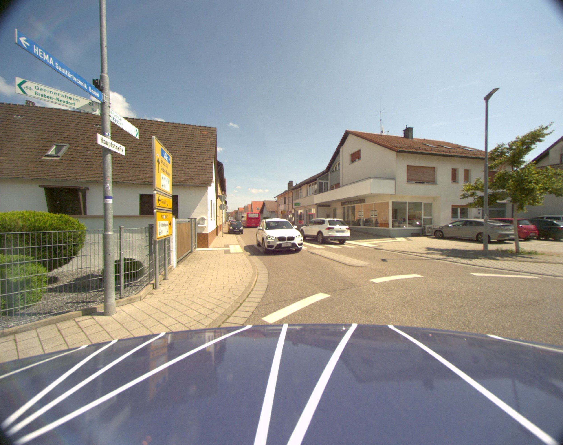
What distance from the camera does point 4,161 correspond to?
9.88 metres

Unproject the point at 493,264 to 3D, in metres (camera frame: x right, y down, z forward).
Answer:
(7.67, 1.51, 7.22)

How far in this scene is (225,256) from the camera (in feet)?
31.7

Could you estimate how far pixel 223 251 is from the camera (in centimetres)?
1086

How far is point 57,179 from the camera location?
951 centimetres

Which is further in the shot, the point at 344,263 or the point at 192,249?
the point at 192,249

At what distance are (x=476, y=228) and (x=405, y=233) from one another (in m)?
4.55

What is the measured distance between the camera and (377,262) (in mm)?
7709

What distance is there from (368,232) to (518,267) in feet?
40.8

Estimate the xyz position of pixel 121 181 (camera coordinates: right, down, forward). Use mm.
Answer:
(-7772, -1970, 10134)

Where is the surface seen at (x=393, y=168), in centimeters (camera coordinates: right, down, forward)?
(886, -428, 1599)

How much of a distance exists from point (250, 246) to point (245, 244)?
1392 mm

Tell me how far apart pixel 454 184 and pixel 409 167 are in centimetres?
464

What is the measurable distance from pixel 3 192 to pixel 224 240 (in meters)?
10.8

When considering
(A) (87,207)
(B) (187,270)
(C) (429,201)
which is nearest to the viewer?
(B) (187,270)

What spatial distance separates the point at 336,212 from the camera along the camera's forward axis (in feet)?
87.2

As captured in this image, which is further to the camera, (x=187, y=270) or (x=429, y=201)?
(x=429, y=201)

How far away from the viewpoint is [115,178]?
10.3 m

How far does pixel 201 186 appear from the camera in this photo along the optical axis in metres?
10.7

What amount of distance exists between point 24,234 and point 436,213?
22.4 m

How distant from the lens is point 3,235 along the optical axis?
3867mm

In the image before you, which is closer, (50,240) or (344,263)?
(50,240)

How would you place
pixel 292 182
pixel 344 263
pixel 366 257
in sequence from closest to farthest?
pixel 344 263 → pixel 366 257 → pixel 292 182
